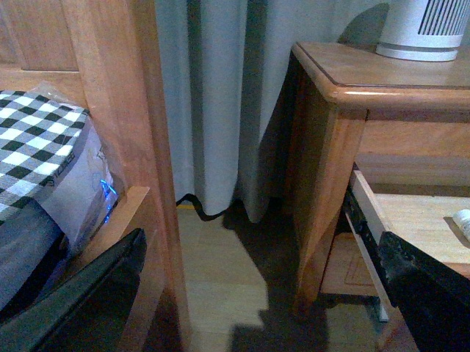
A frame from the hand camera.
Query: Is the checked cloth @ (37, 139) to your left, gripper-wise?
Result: Yes
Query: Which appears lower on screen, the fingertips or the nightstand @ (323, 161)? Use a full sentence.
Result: In the photo, the fingertips appear lower than the nightstand @ (323, 161).
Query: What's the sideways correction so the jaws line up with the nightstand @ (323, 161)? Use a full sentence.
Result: Lining my fingers up with the nightstand @ (323, 161) takes a sideways move of 11.7cm right.
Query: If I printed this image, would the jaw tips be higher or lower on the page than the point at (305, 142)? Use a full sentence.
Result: In the image, the jaw tips appear lower than the point at (305, 142).
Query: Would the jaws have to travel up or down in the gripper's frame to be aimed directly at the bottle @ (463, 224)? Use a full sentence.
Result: In the gripper's frame, the vertical direction toward the bottle @ (463, 224) is down.
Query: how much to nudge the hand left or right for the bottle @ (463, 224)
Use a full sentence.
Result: Laterally, the bottle @ (463, 224) lies away from the gripper tips by 27.3cm right.
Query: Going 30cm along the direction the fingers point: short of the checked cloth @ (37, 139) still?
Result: No
